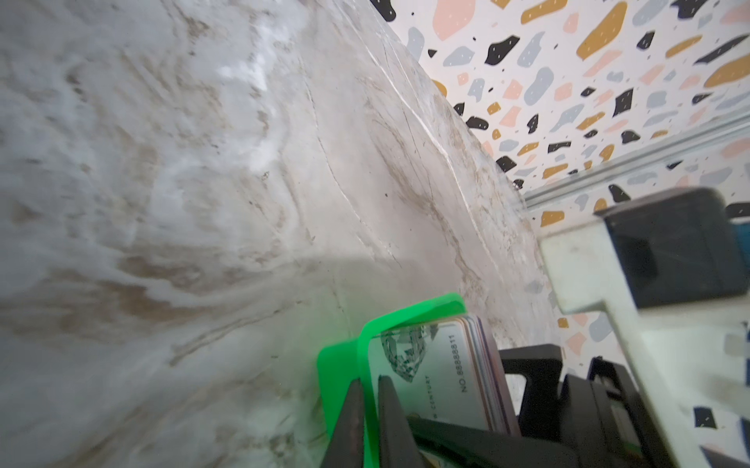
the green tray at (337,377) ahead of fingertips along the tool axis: 0.013 meters
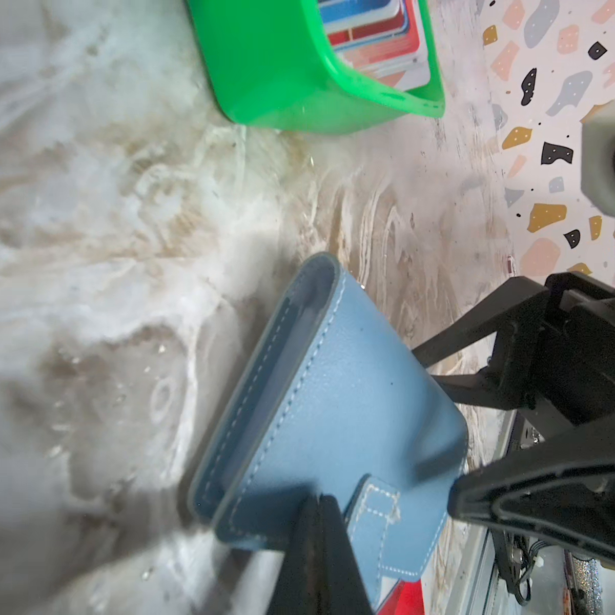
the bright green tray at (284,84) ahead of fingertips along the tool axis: 0.032 meters
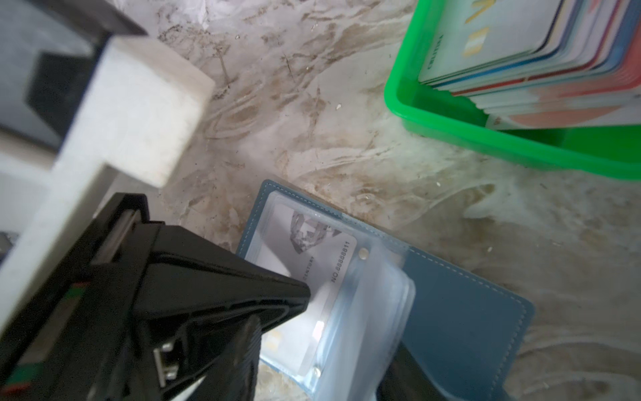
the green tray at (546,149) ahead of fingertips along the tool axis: 0.020 meters
